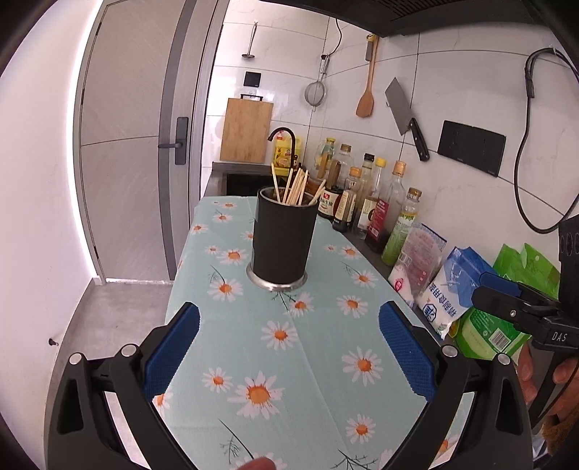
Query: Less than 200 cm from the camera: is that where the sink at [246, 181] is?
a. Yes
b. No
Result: a
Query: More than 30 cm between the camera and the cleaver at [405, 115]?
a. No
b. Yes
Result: b
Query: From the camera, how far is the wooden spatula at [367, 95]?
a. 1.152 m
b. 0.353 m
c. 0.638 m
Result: c
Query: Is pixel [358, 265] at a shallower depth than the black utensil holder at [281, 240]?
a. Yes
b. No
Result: b
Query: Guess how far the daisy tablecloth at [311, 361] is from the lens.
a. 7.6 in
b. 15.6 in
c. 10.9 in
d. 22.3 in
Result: c
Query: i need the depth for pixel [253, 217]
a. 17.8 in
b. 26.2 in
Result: b
